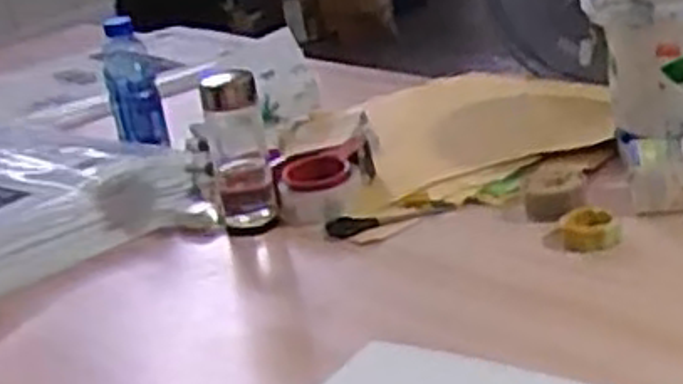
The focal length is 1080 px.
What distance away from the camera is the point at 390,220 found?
128.3cm

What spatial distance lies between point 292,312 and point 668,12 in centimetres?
52.9

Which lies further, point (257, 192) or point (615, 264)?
point (257, 192)

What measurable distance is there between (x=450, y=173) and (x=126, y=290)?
1.386 ft

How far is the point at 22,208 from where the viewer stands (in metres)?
1.357

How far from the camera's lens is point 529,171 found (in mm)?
1332

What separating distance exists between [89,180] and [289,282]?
0.372 metres

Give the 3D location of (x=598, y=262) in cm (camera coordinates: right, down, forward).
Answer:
(27.3, 7.5, 112.9)

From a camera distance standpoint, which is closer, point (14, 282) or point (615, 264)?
point (615, 264)

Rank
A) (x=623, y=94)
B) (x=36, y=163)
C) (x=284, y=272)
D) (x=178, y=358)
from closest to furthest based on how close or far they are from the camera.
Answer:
(x=178, y=358) → (x=284, y=272) → (x=623, y=94) → (x=36, y=163)

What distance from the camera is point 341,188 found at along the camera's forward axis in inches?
52.17

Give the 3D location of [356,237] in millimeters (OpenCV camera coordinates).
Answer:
(18, 53, 1255)

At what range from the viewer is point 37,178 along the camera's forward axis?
1.424 m

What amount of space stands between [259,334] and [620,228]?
404 mm

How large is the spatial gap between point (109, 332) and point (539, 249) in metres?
0.463

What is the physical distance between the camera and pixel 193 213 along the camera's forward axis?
137.9cm

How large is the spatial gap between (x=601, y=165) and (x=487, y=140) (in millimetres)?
208

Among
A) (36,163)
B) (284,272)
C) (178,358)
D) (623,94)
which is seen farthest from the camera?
(36,163)

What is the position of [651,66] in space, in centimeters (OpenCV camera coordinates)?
(36.8, -15.0, 126.2)

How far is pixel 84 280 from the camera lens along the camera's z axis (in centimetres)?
126.2

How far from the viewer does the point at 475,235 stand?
123.3cm

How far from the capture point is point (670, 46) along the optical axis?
121.9cm

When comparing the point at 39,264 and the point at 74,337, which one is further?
the point at 39,264
